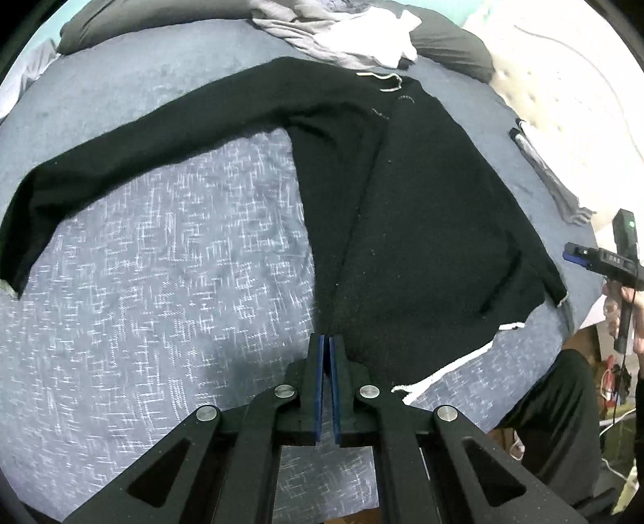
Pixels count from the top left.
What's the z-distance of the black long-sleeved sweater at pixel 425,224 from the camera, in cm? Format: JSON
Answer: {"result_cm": 27.6}
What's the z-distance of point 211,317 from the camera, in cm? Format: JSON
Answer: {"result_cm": 17.8}
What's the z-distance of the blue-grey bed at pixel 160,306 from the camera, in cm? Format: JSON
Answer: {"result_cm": 16.5}
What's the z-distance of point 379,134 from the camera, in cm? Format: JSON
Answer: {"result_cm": 32.5}
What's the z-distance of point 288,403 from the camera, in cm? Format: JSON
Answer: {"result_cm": 7.2}
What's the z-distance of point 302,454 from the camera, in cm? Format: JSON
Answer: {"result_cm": 14.6}
